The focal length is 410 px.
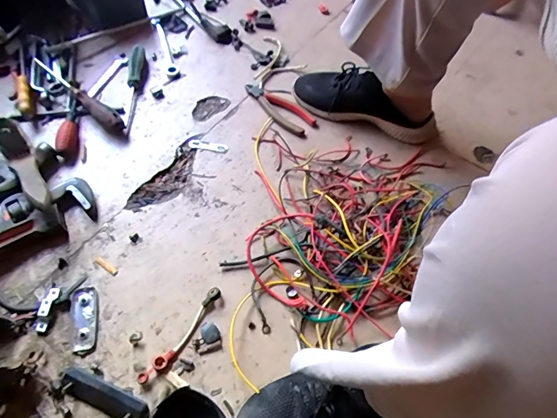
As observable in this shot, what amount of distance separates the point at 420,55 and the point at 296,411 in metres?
0.481

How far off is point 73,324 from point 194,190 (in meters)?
0.247

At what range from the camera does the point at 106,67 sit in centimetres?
78.0

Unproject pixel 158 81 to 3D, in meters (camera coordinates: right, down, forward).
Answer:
(-0.221, -0.234, 0.754)

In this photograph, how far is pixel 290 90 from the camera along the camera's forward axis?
0.764m

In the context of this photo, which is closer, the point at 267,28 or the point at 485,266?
the point at 485,266

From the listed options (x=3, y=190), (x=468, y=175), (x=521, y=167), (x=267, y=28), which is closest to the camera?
(x=521, y=167)

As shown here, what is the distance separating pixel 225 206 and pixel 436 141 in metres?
0.371

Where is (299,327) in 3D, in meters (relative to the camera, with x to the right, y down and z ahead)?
(0.028, 0.153, 0.530)

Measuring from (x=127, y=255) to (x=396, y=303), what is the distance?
0.376 meters

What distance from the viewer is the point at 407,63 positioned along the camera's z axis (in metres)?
0.573

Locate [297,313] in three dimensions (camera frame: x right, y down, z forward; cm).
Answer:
(2.5, 13.8, 54.1)

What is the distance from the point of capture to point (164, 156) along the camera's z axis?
671 mm

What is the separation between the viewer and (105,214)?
1.977ft

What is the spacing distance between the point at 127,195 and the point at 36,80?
0.992 ft

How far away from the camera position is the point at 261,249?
0.581 m

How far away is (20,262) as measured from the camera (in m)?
0.570

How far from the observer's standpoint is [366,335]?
522 mm

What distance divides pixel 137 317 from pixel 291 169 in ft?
1.044

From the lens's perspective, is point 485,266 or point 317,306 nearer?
point 485,266

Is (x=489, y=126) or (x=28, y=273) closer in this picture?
(x=28, y=273)

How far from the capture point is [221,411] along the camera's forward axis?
470 millimetres

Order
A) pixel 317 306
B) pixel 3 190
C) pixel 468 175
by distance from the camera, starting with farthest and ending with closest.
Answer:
pixel 468 175
pixel 3 190
pixel 317 306
